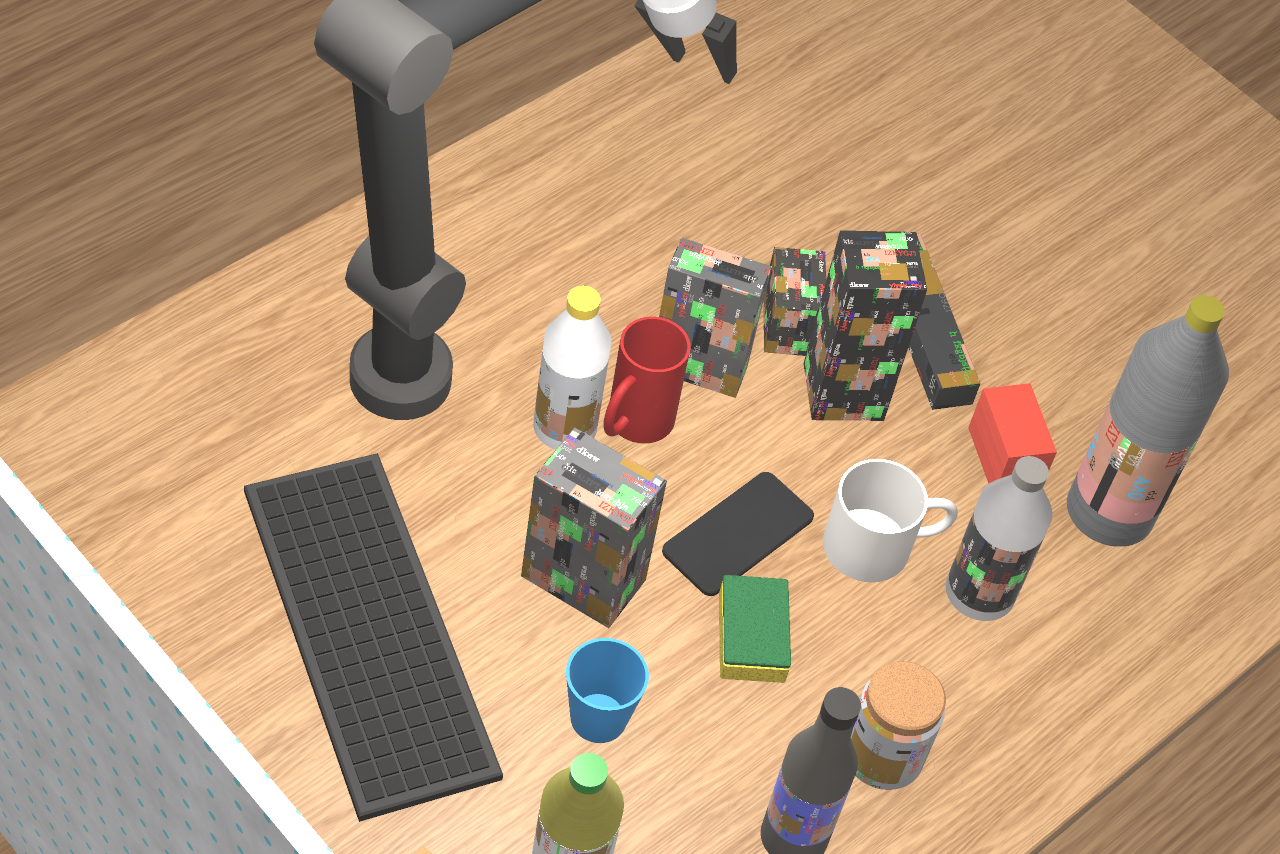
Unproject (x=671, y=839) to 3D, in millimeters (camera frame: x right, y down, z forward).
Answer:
(27, 357, 2047)

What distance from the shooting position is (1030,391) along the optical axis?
7.563 feet

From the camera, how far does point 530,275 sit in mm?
2405

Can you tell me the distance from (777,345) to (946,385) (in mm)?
173

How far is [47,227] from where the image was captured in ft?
10.360

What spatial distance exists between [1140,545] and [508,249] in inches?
27.52

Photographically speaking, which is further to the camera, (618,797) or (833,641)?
(833,641)

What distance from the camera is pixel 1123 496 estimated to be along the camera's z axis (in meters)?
2.223

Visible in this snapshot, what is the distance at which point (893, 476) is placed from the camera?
2.225 metres

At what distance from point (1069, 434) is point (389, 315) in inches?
27.38

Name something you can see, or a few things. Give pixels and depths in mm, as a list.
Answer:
- bottle (1150,427): 2139 mm
- box (792,299): 2329 mm

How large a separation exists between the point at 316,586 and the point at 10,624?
0.271 meters

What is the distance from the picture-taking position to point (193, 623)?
6.958 ft

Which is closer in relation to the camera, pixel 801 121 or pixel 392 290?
pixel 392 290

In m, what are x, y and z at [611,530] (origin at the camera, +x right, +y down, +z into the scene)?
(-0.025, 0.090, 2.051)

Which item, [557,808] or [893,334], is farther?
[893,334]

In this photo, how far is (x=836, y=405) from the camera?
231.8cm

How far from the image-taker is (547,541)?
2.121 m
